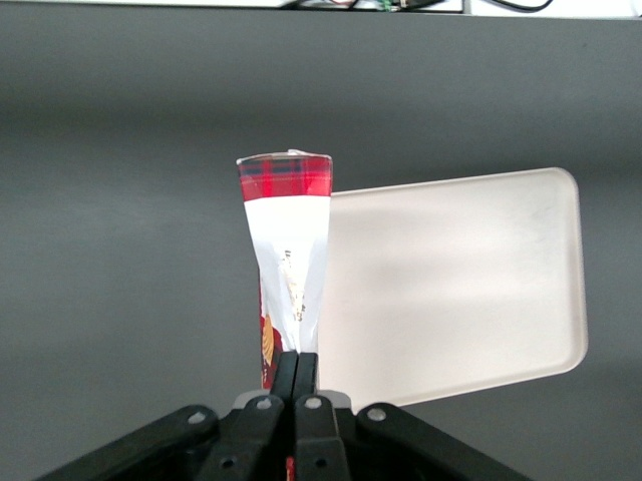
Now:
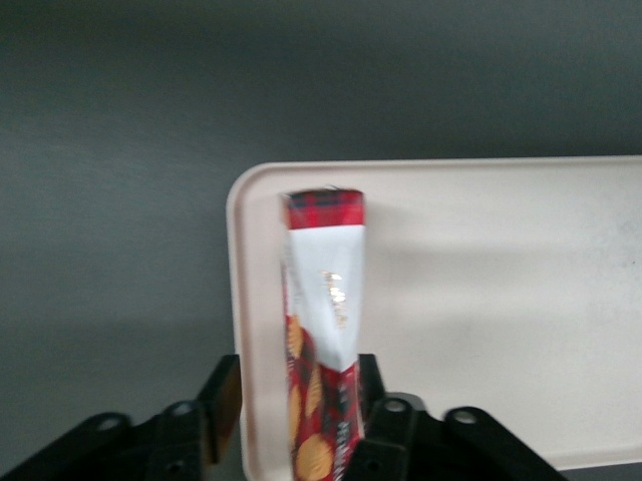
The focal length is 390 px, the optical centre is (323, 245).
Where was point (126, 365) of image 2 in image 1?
[215, 339]
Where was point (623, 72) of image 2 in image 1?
[520, 115]
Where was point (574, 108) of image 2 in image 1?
[492, 141]
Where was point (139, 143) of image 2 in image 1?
[213, 191]
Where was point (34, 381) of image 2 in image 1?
[156, 355]
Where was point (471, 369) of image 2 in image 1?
[444, 320]
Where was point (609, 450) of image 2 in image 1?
[543, 367]
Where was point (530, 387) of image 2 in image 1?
[485, 329]
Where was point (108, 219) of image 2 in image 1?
[196, 243]
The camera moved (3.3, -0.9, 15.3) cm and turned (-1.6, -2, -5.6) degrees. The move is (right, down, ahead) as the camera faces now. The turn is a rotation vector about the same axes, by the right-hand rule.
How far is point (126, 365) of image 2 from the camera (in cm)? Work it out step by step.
Match in image 1: (215, 339)
Lens distortion: small
With the camera's turn undone = (215, 339) rotated by (1.6, 2, 5.6) degrees = (222, 317)
Shift in x = 222 − 126 = 96 px
Pixels from centre = 222 − 323 = -101 px
Depth = (focal length × move right − pixels from centre × move ahead) ÷ shift = (390 × 3.3 − (-101) × 15.3) ÷ 96 = (1287 − (-1545.3)) ÷ 96 = 2832.3 ÷ 96 = 29.5 cm
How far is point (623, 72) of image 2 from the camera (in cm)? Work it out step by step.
Match in image 1: (520, 115)
Lens distortion: small
With the camera's turn undone = (520, 115) rotated by (1.6, 2, 5.6) degrees = (552, 121)
Shift in x = 552 − 623 = -71 px
Pixels from centre = 552 − 323 = 229 px
Depth = (focal length × move right − pixels from centre × move ahead) ÷ shift = (390 × 3.3 − 229 × 15.3) ÷ (-71) = (1287 − 3503.7) ÷ (-71) = -2216.7 ÷ (-71) = 31.2 cm
